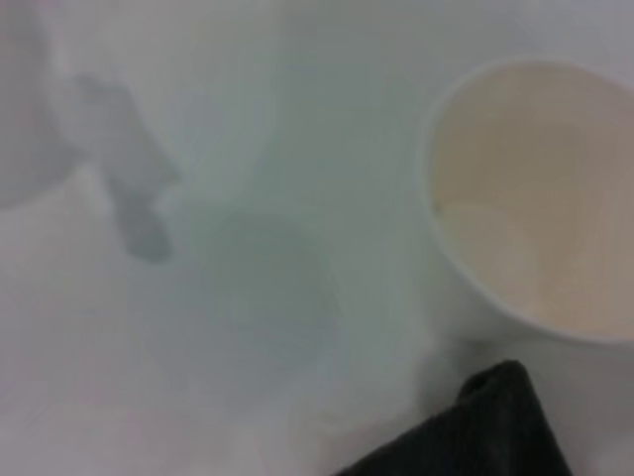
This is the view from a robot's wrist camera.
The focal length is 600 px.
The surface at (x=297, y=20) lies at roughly 25.3 centimetres from the camera.
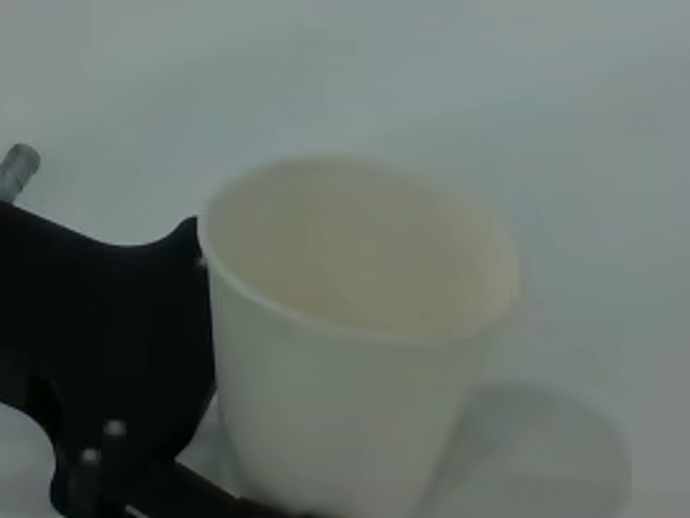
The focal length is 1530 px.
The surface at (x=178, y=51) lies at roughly 66.9 centimetres from the camera.
